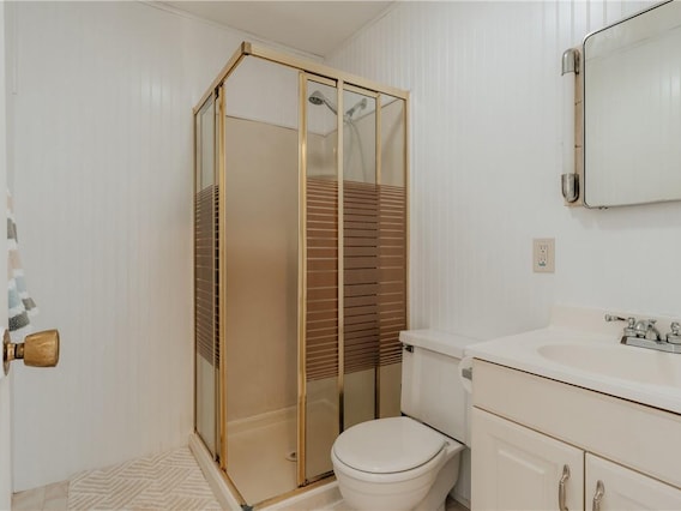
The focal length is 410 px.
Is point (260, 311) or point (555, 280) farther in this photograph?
point (260, 311)

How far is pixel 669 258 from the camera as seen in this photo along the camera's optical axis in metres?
1.23

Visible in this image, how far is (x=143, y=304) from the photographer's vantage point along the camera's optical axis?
7.61 ft

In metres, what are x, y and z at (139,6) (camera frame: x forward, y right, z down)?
(2.30, -1.12, -1.38)

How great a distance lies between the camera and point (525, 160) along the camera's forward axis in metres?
1.61

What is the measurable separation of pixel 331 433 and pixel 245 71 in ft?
5.92

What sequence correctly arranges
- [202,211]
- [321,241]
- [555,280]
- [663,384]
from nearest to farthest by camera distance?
[663,384] < [555,280] < [321,241] < [202,211]

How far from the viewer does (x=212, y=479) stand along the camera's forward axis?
6.59 feet

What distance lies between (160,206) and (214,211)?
0.51 m

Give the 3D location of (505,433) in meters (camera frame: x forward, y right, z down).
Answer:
(1.14, 0.47, 0.50)

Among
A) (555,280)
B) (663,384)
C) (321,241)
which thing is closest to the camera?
(663,384)

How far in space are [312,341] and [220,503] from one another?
33.4 inches

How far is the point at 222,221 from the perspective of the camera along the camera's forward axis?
6.55ft

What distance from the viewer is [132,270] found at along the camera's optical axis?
2284mm

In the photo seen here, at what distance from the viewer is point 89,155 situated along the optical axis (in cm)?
217

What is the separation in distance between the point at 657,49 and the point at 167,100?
231 cm

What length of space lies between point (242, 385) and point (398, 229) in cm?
131

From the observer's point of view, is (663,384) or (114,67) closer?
(663,384)

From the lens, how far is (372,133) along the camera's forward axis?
6.86 feet

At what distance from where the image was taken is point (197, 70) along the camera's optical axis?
8.11 feet

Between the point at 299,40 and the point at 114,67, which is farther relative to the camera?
the point at 299,40

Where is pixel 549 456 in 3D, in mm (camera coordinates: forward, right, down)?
(1022, 534, 513)

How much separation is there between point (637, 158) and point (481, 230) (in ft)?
2.08
